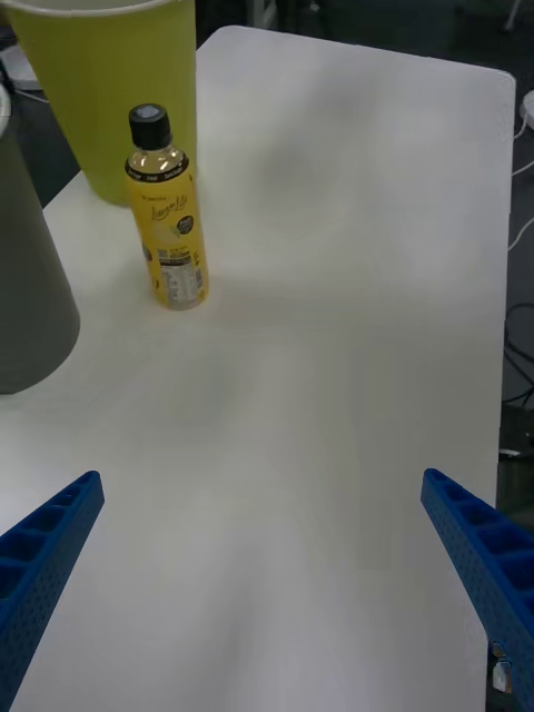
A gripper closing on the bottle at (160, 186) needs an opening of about 0.057 meters.
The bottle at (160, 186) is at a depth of 0.360 meters.
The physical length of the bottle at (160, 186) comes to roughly 0.206 meters.
